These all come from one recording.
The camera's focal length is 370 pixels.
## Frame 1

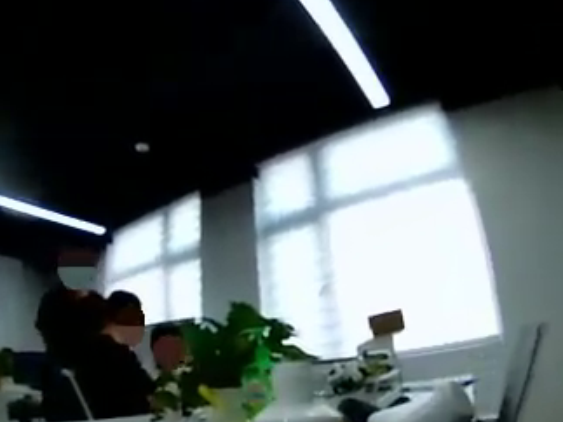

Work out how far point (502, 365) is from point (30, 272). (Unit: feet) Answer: 18.9 ft.
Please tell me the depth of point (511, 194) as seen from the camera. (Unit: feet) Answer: 6.8 ft.
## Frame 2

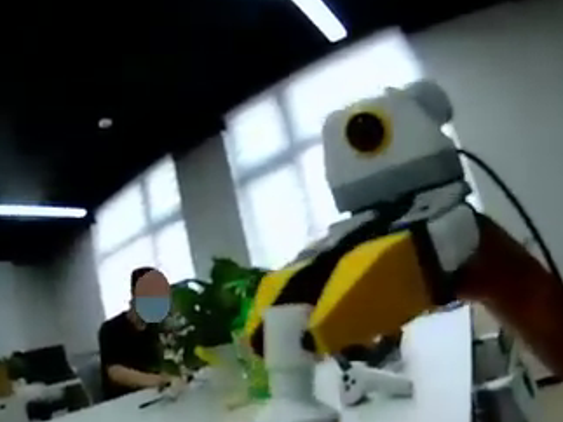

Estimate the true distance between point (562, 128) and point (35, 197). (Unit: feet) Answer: 17.1 ft.
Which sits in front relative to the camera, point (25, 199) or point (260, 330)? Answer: Point (260, 330).
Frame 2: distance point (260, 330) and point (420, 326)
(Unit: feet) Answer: 3.9 ft.
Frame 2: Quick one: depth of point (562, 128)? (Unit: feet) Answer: 5.8 ft.
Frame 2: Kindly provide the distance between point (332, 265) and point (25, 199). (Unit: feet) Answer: 15.8 ft.
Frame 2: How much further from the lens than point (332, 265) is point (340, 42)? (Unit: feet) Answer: 8.4 ft.
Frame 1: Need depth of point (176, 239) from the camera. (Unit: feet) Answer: 12.0 ft.
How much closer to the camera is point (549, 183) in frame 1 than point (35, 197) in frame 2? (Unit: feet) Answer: 6.1 ft.
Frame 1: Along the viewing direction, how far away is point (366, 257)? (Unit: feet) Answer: 8.3 ft.
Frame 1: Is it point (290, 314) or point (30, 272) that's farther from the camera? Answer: Point (30, 272).
